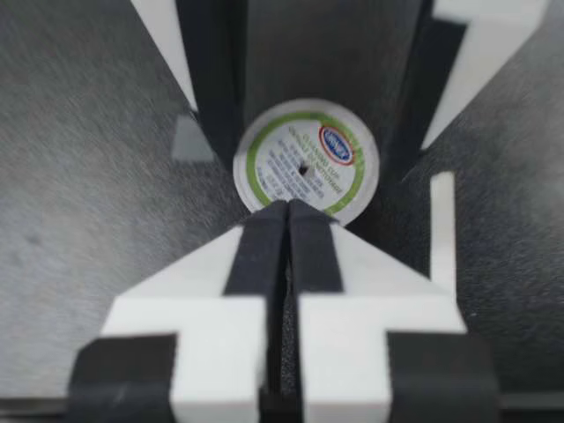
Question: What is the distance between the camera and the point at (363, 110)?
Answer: The point at (363, 110) is at a depth of 24.9 centimeters.

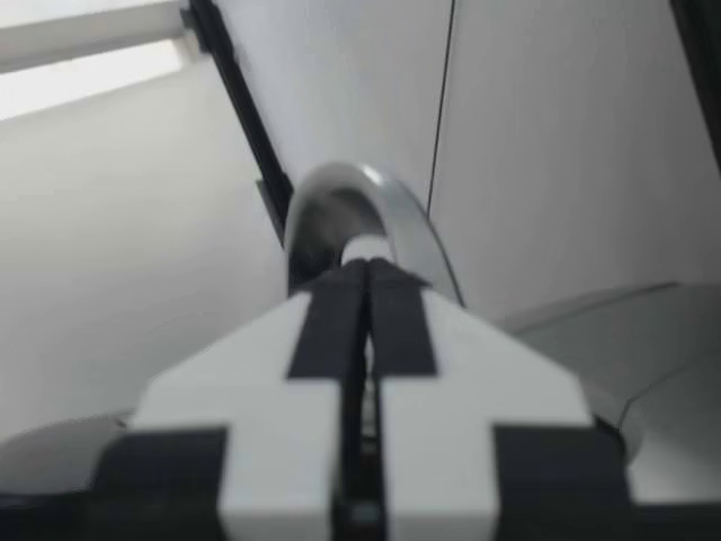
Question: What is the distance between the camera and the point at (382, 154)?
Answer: The point at (382, 154) is at a depth of 56.3 centimeters.

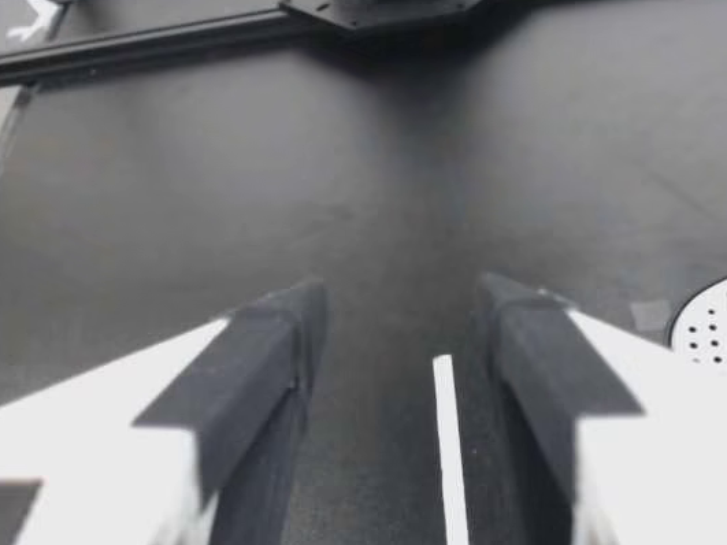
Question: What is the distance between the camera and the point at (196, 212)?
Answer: The point at (196, 212) is at a depth of 55.5 centimeters.

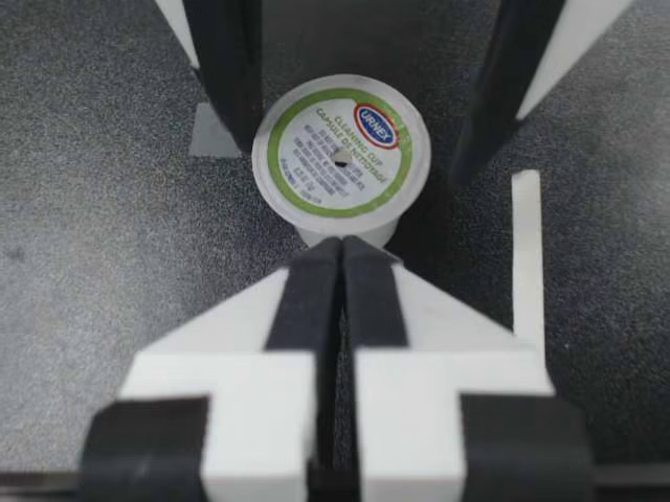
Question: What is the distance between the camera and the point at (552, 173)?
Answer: The point at (552, 173) is at a depth of 22.4 centimeters.

